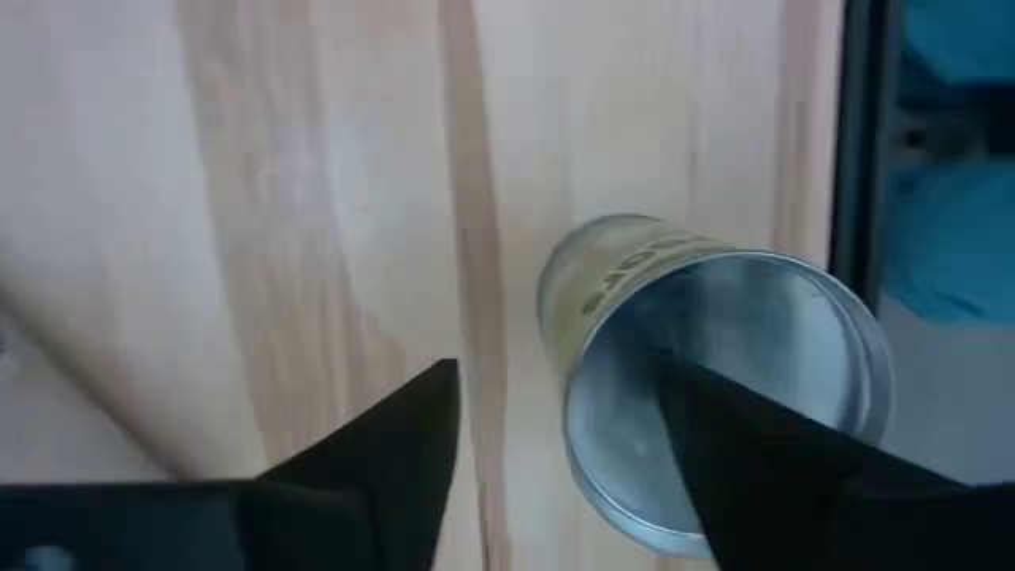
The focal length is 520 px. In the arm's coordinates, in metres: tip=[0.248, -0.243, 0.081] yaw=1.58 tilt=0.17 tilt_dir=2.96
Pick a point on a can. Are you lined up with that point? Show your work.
Can: at (651, 287)
Where the gripper would land: (559, 380)
Gap right in the image ≈ 0.020 m
Gap up in the image ≈ 0.019 m
Image right, in the arm's axes = (cos(yaw), sin(yaw)) = (cos(1.58), sin(1.58)) = (-0.009, 1.000)
Image up, in the arm's axes = (-sin(yaw), cos(yaw)) = (-1.000, -0.009)
Move = gap right * image right + gap up * image up = 0.020 * (-0.009, 1.000) + 0.019 * (-1.000, -0.009) = (-0.019, 0.020) m
New position = tip + move = (0.248, -0.243) + (-0.019, 0.020) = (0.229, -0.223) m
Length of the move = sqrt((-0.019)^2 + 0.020^2) = 0.028 m
Lined up (within 0.02 m)? 0.028 >= 0.02, so no
